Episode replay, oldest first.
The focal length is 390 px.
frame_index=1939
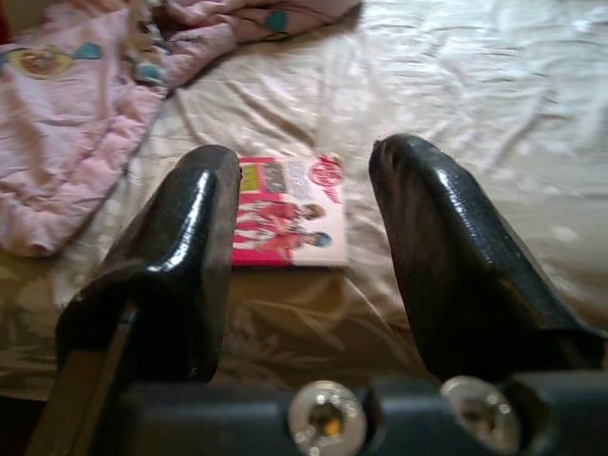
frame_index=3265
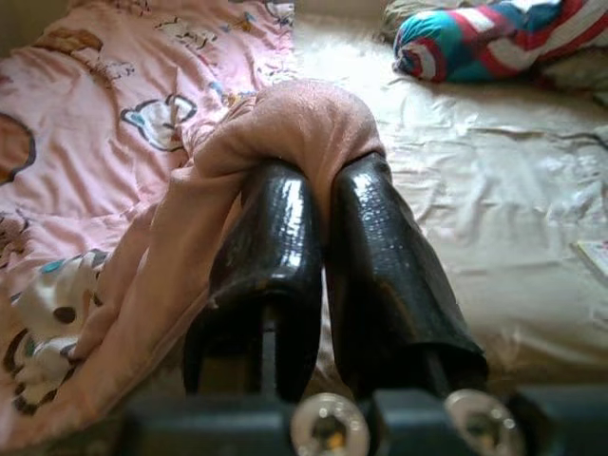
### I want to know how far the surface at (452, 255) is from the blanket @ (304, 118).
The real-world distance between the surface at (452, 255) and the blanket @ (304, 118) is approximately 0.584 meters.

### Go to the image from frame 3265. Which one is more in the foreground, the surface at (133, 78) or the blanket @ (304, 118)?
Comparing how far the surface at (133, 78) and the blanket @ (304, 118) are from the camera, the nearer is the blanket @ (304, 118).

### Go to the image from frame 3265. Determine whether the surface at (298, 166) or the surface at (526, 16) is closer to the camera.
Comparing how far the surface at (298, 166) and the surface at (526, 16) are from the camera, the nearer is the surface at (298, 166).

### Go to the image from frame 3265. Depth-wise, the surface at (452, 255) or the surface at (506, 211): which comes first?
The surface at (452, 255) and the surface at (506, 211) differ in depth, and the closer of them is the surface at (452, 255).

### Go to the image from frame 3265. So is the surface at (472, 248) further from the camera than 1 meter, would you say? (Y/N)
N

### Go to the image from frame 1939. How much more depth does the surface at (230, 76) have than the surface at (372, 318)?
The depth of the surface at (230, 76) exceeds that of the surface at (372, 318) by 0.249 meters.

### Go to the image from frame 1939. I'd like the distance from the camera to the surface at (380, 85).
Relative to the camera, the surface at (380, 85) sits at a depth of 0.583 meters.

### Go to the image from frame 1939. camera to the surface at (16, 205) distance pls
The surface at (16, 205) has a depth from the camera of 0.383 meters.

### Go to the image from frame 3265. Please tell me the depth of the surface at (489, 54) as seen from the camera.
The range from the camera to the surface at (489, 54) is 1.086 meters.

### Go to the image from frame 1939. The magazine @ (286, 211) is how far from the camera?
The magazine @ (286, 211) appears at a camera distance of 0.397 meters.

